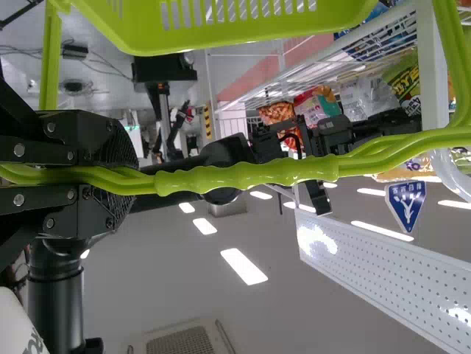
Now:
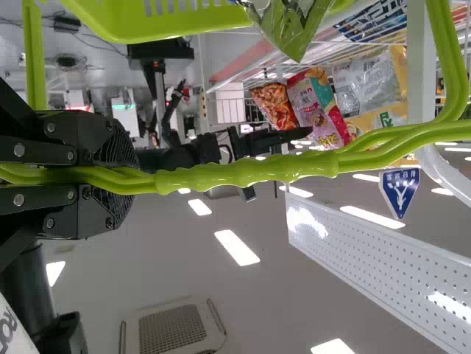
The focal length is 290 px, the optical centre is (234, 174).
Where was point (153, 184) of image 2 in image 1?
moved
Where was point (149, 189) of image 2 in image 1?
moved
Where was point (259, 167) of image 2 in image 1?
moved
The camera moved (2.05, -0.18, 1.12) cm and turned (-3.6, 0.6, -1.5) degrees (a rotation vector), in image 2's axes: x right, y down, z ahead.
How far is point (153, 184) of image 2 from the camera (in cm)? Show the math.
Match in image 1: it moved, so can't triangulate
Depth ≈ 14.9 cm
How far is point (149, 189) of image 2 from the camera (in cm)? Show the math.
Match in image 1: it moved, so can't triangulate
Depth ≈ 15.0 cm
